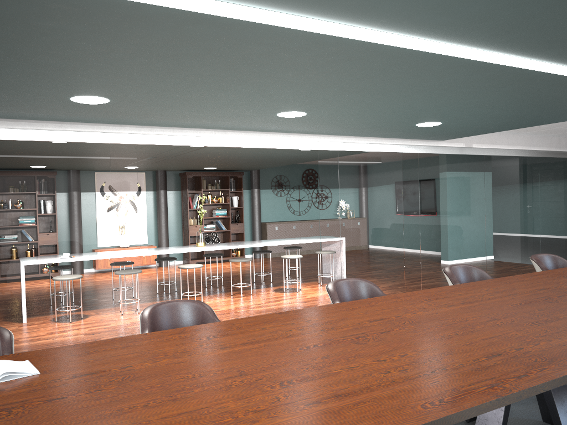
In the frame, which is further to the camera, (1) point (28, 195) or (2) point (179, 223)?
(2) point (179, 223)

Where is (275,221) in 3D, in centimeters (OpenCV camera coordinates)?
(-20, 21, 1196)

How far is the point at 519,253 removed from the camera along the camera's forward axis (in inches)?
290

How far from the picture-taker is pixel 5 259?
159 inches

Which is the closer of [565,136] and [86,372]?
[86,372]

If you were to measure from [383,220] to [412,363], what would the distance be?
172 inches

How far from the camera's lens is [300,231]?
1184 cm

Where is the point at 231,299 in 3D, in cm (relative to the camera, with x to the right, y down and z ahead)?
(-70, 118, 663)

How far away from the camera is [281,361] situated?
6.04 ft

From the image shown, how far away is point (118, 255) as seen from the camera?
14.8 ft

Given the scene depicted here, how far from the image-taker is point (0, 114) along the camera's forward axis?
3743mm

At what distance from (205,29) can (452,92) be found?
6.67ft

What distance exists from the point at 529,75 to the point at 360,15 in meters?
1.61

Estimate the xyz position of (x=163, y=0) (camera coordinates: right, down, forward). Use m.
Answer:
(-0.42, -0.74, 1.71)

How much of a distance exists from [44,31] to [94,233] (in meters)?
2.64

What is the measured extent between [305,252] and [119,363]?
10.1m

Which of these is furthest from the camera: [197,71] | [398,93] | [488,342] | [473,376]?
[398,93]

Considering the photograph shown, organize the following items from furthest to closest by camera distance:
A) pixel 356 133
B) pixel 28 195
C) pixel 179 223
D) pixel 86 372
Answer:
1. pixel 179 223
2. pixel 356 133
3. pixel 28 195
4. pixel 86 372

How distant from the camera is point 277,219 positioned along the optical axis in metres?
12.0

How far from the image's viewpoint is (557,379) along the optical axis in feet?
5.22

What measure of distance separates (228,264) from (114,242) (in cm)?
605

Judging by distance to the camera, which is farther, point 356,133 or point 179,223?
point 179,223

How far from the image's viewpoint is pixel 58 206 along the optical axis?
13.9 ft
